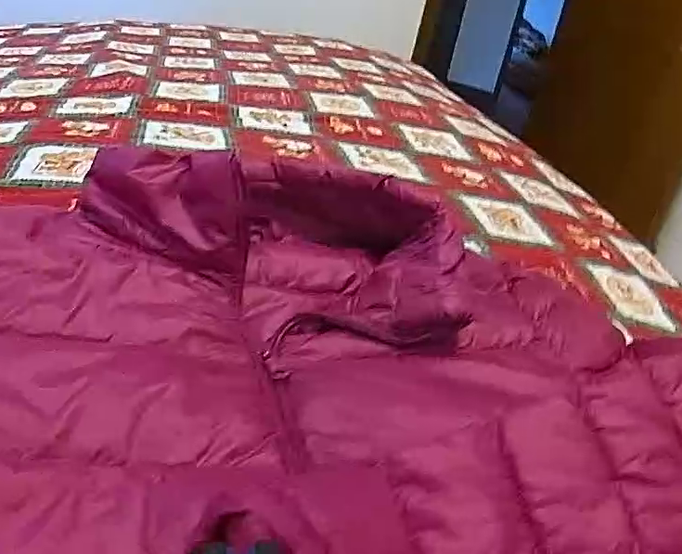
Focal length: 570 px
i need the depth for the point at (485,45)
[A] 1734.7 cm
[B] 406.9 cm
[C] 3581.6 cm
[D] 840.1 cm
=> B
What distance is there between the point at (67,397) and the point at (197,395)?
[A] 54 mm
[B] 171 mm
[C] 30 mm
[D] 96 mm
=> A
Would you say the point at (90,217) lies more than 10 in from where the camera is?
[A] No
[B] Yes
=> B
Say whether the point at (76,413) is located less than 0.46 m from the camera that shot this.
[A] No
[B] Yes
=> B
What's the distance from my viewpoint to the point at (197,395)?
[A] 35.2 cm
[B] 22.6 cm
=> B
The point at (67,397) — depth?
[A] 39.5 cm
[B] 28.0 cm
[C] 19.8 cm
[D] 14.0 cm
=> C
